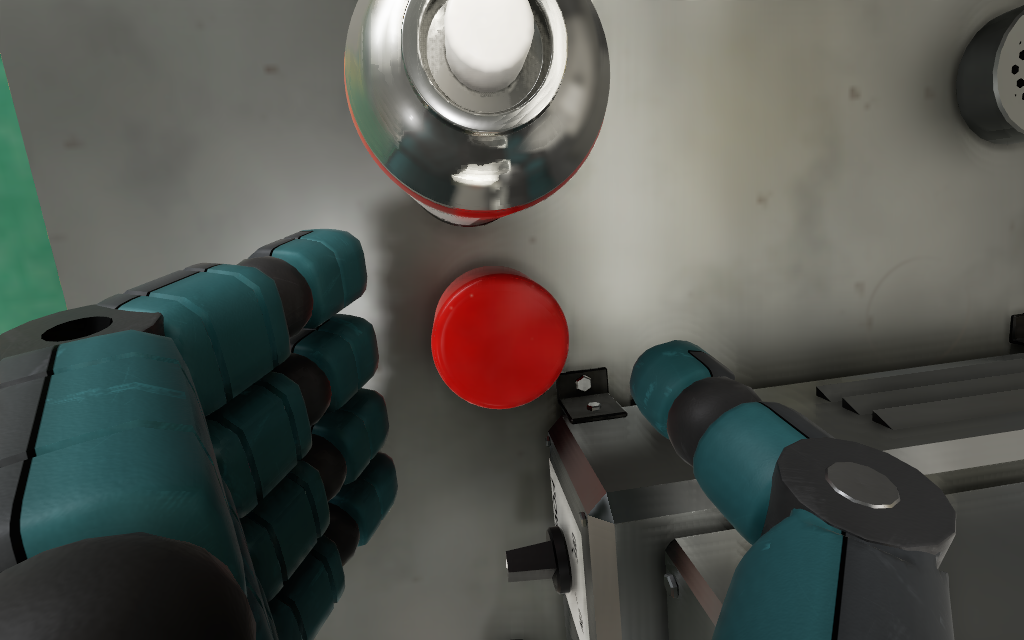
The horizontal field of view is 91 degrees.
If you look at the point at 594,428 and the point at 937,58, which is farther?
the point at 937,58

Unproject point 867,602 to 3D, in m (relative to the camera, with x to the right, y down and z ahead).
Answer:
(0.056, 0.045, 0.079)

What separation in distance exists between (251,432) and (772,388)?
0.861 ft

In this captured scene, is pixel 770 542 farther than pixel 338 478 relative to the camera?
No

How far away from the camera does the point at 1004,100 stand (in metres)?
0.265

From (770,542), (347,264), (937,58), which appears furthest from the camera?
(937,58)

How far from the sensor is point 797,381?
30.4 centimetres

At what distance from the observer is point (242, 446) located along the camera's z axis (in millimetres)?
111

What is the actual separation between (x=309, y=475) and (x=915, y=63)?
0.365 metres

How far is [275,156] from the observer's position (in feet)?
0.821

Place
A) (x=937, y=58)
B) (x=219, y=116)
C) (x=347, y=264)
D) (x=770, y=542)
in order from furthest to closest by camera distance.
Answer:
(x=937, y=58), (x=219, y=116), (x=347, y=264), (x=770, y=542)

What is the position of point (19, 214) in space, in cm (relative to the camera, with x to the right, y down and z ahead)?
(-93.9, -20.1, 95.3)

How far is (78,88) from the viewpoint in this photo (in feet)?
0.773

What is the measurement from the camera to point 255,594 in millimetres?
78

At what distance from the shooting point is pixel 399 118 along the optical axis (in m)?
0.104

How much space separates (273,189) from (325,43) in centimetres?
7.6

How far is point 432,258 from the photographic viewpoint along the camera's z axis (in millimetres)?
267

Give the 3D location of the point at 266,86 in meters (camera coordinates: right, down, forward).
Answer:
(-0.120, -0.114, 0.244)

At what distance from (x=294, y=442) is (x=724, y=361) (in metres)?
0.248

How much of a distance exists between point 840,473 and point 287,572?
0.135 metres

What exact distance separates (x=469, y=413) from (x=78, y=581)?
24.4cm

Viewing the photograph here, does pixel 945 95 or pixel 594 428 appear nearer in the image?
pixel 594 428

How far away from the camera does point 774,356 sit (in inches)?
11.79
